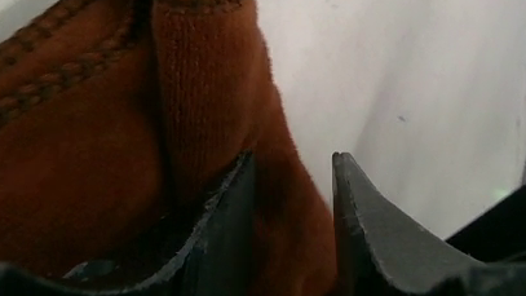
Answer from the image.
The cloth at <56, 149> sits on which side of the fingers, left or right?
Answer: left
